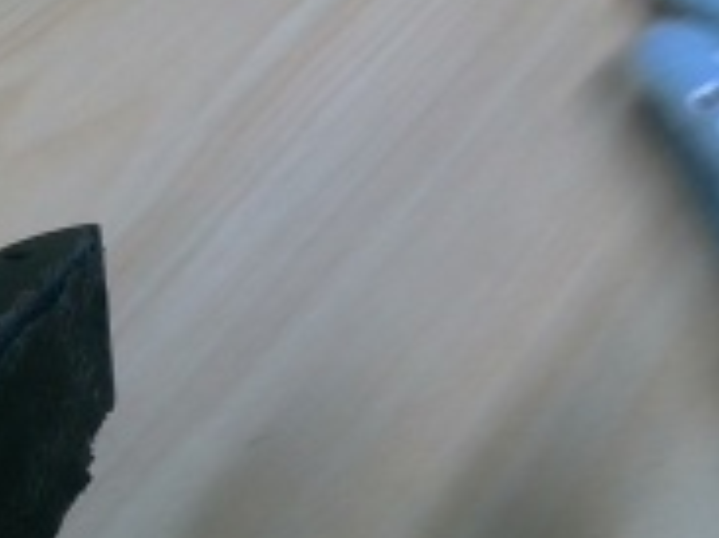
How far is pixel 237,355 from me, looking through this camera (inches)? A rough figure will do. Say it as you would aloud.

five inches

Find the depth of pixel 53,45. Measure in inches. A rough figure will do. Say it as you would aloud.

six inches

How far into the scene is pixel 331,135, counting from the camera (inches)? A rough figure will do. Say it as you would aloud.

six inches

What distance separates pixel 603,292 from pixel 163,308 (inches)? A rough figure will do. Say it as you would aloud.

three inches

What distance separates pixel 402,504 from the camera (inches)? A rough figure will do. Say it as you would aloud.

five inches

